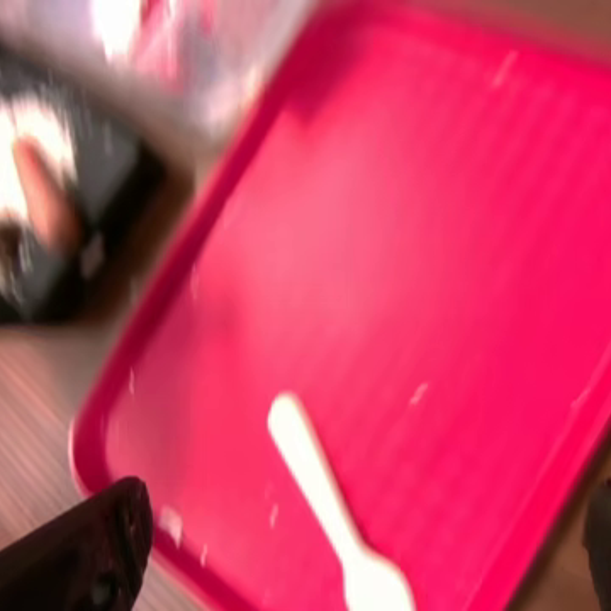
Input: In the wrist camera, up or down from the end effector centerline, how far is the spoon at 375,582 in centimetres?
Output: Go 21.0 cm down.
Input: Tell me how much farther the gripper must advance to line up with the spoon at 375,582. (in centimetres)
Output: That'd be 15.2 cm.
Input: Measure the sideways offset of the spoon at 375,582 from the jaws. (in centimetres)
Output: It's 0.4 cm to the right.
